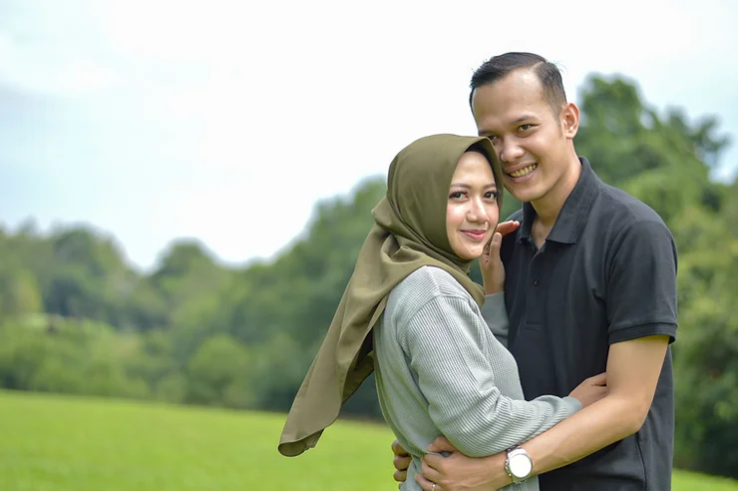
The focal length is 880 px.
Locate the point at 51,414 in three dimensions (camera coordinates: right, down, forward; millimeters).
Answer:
(-8860, 4715, 24547)

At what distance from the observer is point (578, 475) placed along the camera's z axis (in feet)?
10.2

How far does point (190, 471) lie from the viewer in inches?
625

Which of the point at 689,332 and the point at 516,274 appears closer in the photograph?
the point at 516,274

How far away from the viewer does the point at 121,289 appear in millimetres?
79375

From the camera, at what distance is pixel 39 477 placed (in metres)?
14.5

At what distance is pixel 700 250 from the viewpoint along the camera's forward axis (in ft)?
84.7

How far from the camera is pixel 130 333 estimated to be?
68750 millimetres

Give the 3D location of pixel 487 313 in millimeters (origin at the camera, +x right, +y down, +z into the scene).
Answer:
(472, 273, 3518)

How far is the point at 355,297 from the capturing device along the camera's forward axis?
10.1 ft

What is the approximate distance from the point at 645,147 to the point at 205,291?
45.7 m

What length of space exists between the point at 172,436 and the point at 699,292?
550 inches

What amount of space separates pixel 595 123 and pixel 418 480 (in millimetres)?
39360

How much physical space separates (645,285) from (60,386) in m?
47.7

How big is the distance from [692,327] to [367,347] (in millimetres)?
19319

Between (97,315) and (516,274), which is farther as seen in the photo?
(97,315)

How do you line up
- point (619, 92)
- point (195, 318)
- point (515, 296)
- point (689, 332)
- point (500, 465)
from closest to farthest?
point (500, 465), point (515, 296), point (689, 332), point (619, 92), point (195, 318)

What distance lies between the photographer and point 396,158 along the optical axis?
3309 mm

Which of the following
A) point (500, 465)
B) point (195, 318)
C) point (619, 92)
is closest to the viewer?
point (500, 465)

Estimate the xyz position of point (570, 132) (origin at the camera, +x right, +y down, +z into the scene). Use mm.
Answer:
(782, -438, 3408)

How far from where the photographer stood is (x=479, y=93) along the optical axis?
3.31 metres

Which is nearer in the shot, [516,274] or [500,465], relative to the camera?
[500,465]

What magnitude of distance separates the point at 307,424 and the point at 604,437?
3.46ft
